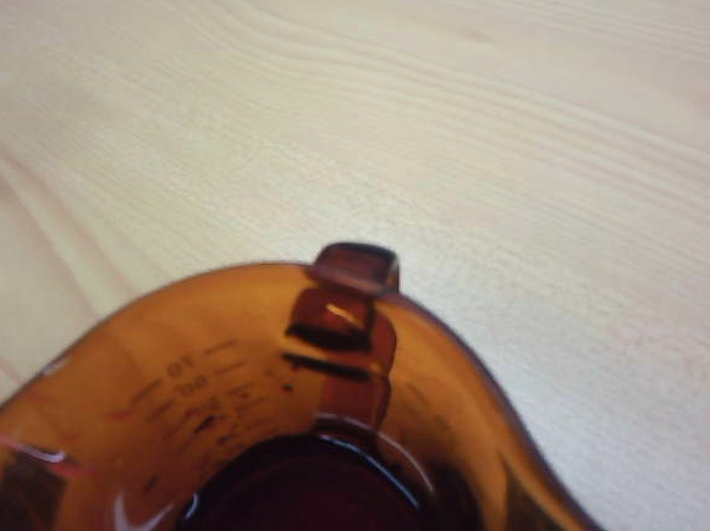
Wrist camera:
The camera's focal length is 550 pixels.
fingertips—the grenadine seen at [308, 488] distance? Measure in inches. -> The grenadine seen at [308, 488] is 0.5 inches away.
